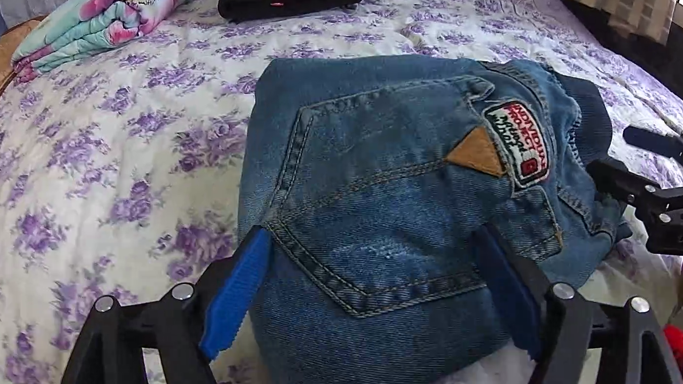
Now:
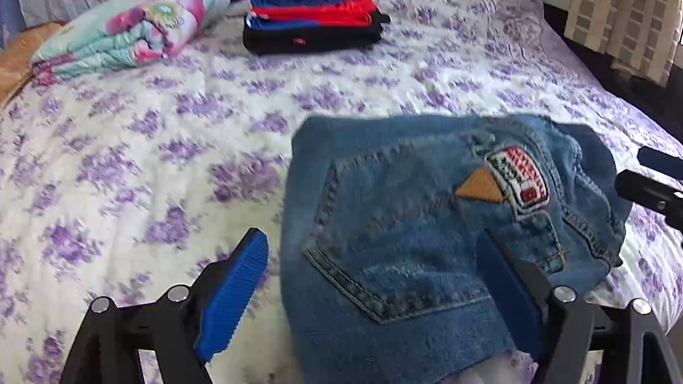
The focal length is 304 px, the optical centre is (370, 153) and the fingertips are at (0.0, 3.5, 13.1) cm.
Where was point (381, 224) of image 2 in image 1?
[355, 190]
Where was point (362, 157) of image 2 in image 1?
[334, 104]
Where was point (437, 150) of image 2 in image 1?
[424, 97]
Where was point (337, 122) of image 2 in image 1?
[303, 64]
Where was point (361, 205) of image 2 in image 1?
[331, 164]
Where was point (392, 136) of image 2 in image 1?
[370, 79]
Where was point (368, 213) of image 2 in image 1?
[340, 174]
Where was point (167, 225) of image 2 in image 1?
[130, 202]
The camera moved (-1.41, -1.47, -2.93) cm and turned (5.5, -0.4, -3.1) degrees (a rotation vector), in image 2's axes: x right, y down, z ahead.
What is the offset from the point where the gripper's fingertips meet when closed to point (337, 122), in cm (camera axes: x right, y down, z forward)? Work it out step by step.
Same point in image 1: (303, 64)
Lens distortion: too large to triangulate
Depth by eye: about 19.8 cm
Right of the camera = (x - centre x) * depth / focal length = (337 - 370) * 19.8 / 304 = -2.1 cm
Down from the camera = (y - centre y) * depth / focal length = (122 - 153) * 19.8 / 304 = -2.0 cm
Offset = (right, down, depth) - fingertips = (-2.1, -2.0, 19.8) - (0.0, 3.5, 13.1) = (-2.1, -5.5, 6.7) cm
Between the fingers? no
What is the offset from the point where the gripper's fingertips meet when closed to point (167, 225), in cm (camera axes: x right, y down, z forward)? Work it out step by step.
Same point in image 1: (130, 202)
Lens distortion: too large to triangulate
Depth by eye: about 18.9 cm
Right of the camera: about -15.6 cm
Down from the camera: about 5.5 cm
Offset = (right, down, depth) - fingertips = (-15.6, 5.5, 18.9) - (0.0, 3.5, 13.1) = (-15.6, 2.0, 5.8) cm
Between the fingers? no
